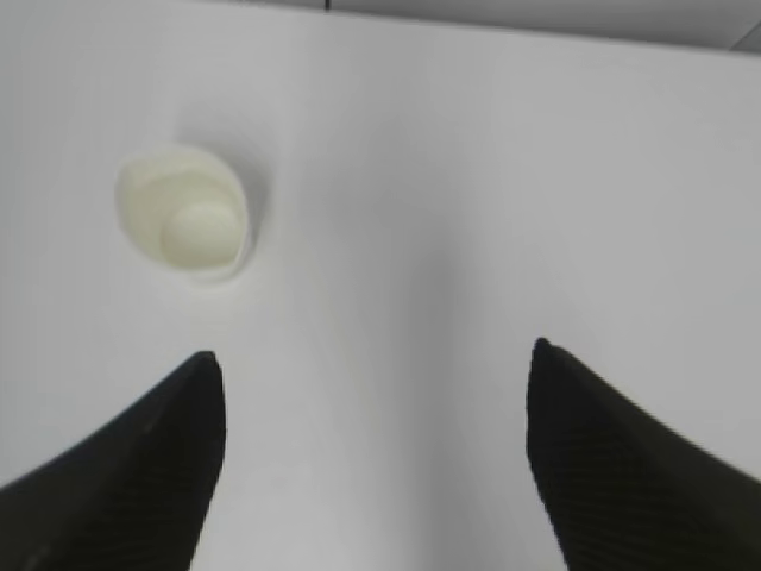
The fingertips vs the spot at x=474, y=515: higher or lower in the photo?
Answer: Higher.
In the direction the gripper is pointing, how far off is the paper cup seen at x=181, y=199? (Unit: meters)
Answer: Approx. 0.282 m.
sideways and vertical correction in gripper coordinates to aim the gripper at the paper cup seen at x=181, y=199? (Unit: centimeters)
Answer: 12.7 cm left / 5.1 cm down.
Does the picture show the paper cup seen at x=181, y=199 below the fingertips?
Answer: No.
